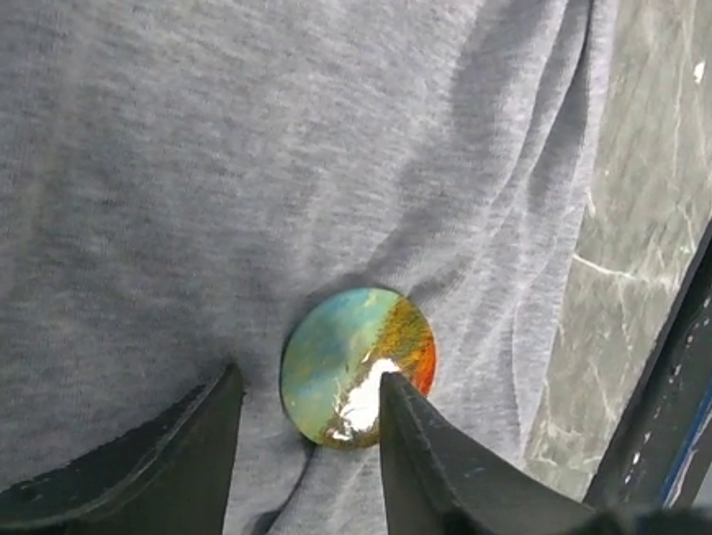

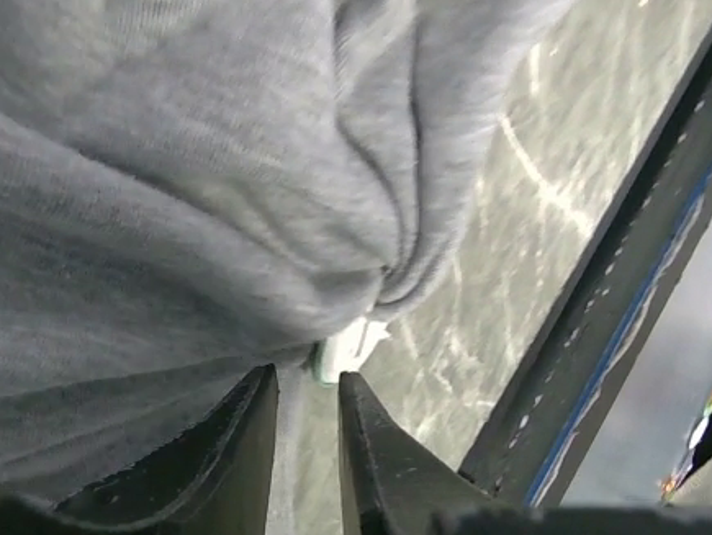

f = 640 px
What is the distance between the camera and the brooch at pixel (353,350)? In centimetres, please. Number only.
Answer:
16.7
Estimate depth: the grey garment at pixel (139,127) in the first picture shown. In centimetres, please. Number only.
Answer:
12.0
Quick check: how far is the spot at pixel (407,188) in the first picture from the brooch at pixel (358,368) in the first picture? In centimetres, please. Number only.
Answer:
4.8
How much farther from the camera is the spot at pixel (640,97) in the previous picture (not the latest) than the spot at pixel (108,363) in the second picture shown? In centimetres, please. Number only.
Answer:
13.2
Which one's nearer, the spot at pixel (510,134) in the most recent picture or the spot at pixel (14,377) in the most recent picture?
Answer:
spot at pixel (14,377) in the most recent picture
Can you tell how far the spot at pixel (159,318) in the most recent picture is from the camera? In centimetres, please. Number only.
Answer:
11.5
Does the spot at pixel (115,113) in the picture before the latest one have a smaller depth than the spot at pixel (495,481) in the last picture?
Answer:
yes
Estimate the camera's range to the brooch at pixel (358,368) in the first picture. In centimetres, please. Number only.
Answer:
16.2
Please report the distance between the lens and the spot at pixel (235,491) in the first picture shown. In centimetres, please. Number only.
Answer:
15.4
